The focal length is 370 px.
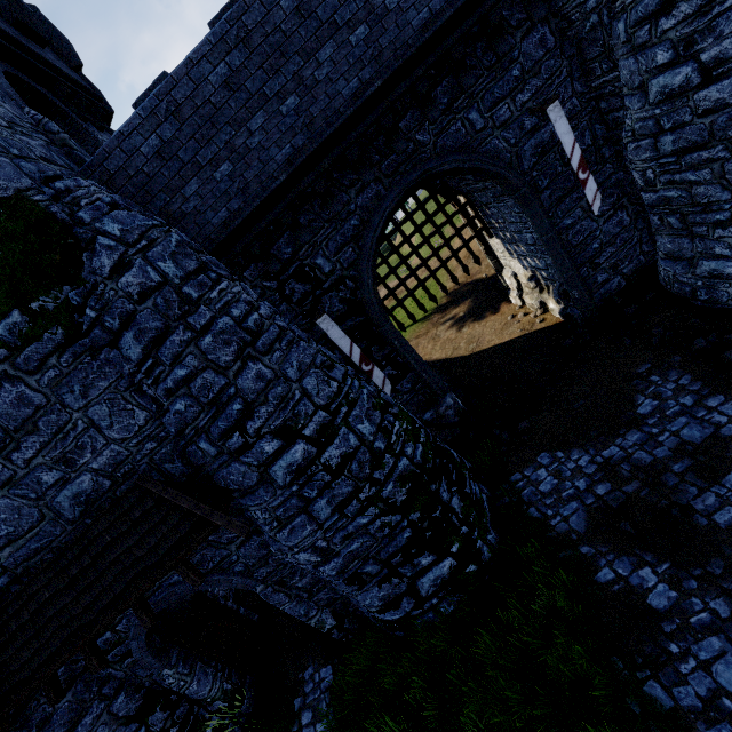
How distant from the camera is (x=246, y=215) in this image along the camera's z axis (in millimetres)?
7828

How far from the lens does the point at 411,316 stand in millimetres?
13133

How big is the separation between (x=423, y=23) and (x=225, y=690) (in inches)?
614

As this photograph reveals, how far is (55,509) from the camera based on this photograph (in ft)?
21.2

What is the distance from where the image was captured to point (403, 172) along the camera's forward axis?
868cm

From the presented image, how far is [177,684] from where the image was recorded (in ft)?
27.5

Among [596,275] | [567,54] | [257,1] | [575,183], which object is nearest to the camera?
[257,1]

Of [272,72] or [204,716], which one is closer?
[272,72]

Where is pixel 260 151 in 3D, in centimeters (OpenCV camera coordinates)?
(-218, -441, 753)

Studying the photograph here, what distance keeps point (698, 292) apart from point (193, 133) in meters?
11.9

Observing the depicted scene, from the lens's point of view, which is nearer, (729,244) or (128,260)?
(128,260)

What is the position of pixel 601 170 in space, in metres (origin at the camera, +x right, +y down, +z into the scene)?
(6.20, -5.14, 9.66)

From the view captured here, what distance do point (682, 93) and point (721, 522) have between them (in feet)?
24.7

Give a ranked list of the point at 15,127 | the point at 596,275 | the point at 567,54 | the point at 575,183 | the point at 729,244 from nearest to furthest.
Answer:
the point at 15,127, the point at 729,244, the point at 567,54, the point at 575,183, the point at 596,275

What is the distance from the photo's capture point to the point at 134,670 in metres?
8.22

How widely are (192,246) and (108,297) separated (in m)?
1.50

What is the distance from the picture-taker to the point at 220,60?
688cm

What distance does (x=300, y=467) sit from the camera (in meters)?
6.36

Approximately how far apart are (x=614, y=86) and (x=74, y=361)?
1224 cm

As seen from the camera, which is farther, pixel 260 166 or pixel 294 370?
pixel 260 166

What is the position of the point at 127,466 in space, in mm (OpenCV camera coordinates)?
(-4200, 1762, 6445)

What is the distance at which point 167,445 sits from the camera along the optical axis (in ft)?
21.2

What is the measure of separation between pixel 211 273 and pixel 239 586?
21.3 ft
